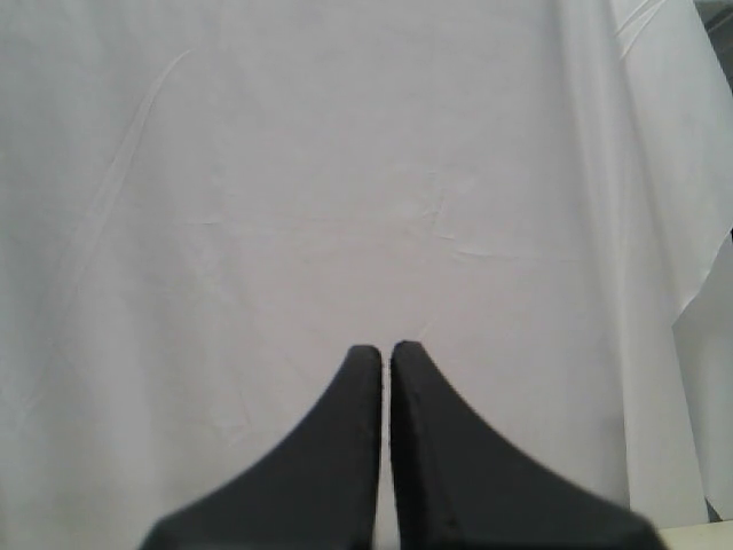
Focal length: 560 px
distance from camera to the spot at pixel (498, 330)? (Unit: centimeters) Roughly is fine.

The camera is 76 cm from the spot at pixel (498, 330).

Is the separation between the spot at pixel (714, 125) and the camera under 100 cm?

Yes.

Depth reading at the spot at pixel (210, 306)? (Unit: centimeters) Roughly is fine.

Somewhere near 75 cm.

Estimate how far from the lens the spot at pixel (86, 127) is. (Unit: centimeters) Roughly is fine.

Its depth is about 77 cm.

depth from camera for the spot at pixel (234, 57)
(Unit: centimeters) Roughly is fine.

It's roughly 77 cm from the lens.

